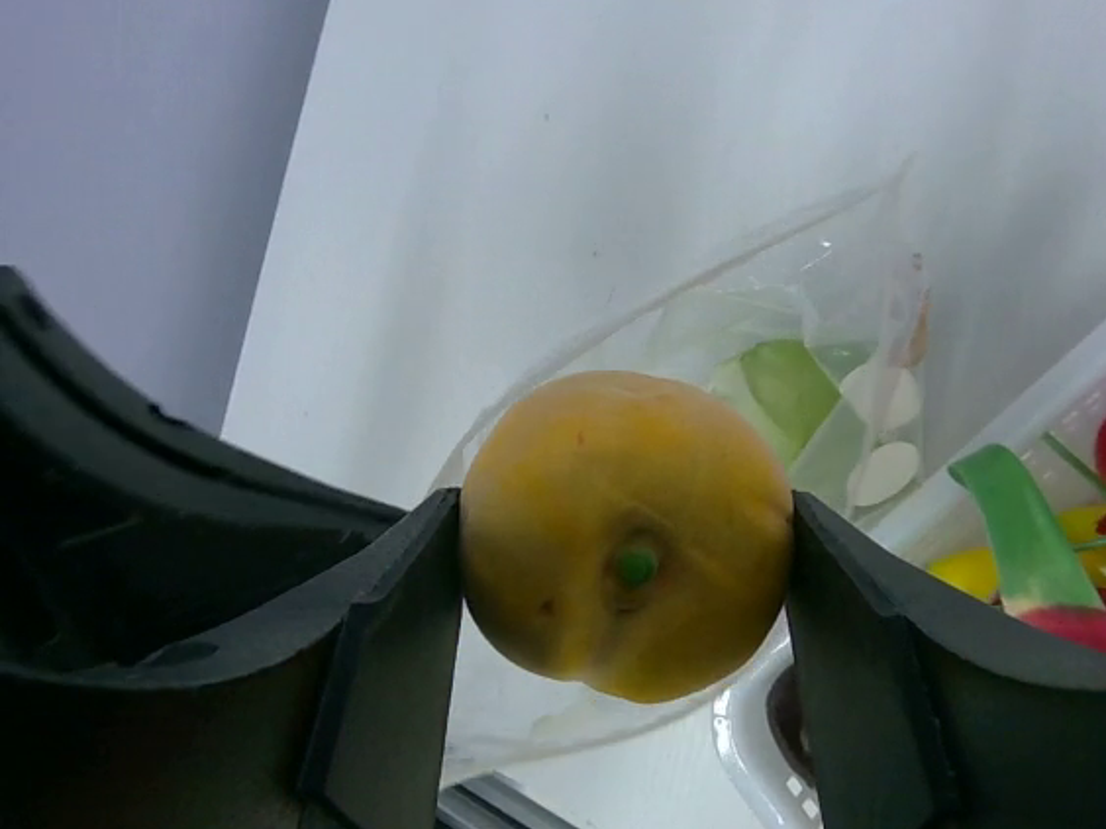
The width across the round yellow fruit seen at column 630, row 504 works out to 54 millimeters.
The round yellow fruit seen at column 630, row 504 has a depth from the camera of 118 millimeters.
